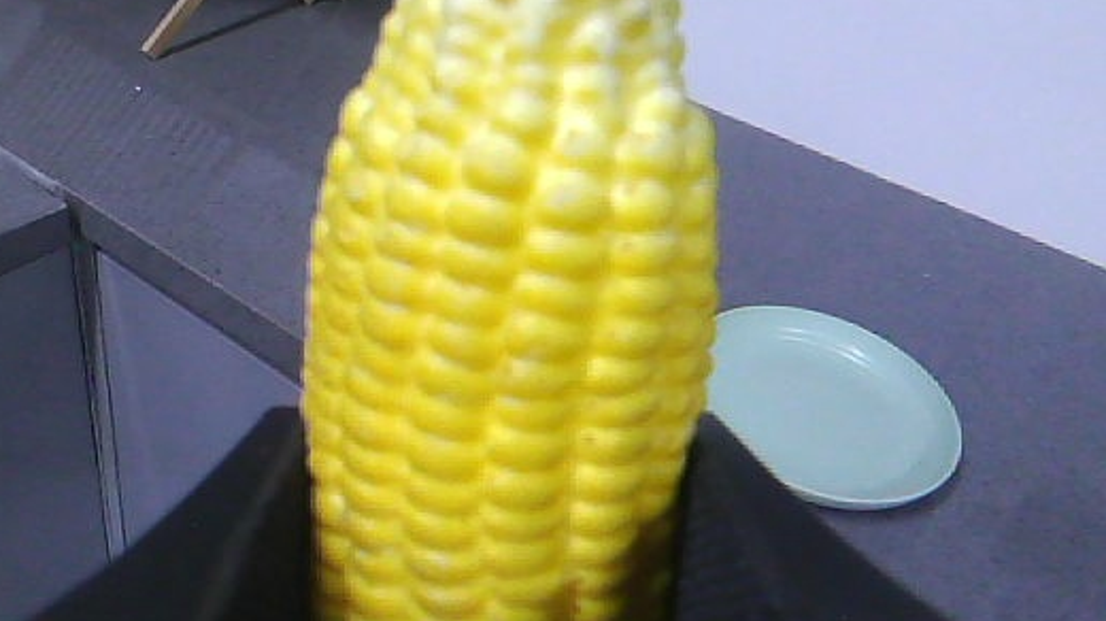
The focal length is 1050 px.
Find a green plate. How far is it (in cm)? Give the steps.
Pixel: (832, 407)
Endpoints: (732, 311), (926, 493)
Apparent size = √((926 − 732)² + (493 − 311)²) = 266 px
Physical size ≈ 19.6 cm
Depth = focal length × physical size / apparent size = 1050 × 19.6 / 266 = 77.4 cm
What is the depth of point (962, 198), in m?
1.080
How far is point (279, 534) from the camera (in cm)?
9.6
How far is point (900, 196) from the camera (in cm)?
108.9
